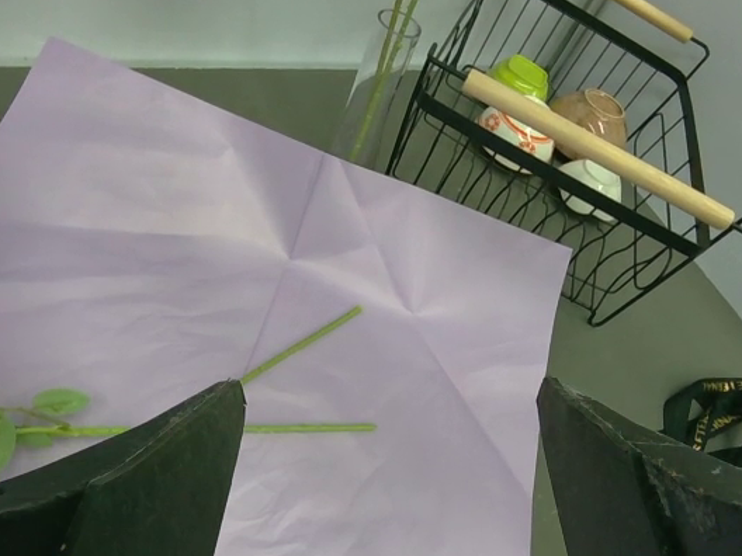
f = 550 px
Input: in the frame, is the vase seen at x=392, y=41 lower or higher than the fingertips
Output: Higher.
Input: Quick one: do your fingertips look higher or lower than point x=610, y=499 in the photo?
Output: Higher.
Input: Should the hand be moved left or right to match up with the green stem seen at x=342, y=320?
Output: Left.
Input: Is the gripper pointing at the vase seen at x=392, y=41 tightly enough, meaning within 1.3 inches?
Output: No.
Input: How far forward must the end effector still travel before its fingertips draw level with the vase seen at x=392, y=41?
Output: 13.7 inches.
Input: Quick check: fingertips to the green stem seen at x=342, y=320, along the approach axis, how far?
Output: 9.7 inches.
